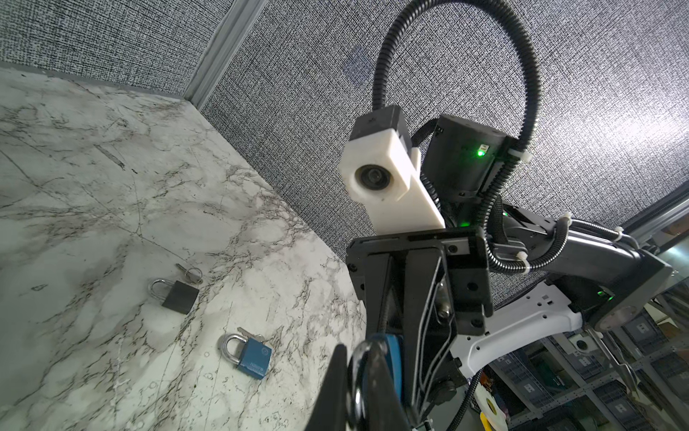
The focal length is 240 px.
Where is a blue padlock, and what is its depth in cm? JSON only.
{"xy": [252, 361], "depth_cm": 29.6}
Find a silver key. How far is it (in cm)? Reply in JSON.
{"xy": [259, 338], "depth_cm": 33.5}
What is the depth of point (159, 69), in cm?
53.1
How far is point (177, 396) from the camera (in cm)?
23.5
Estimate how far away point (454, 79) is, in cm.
57.4
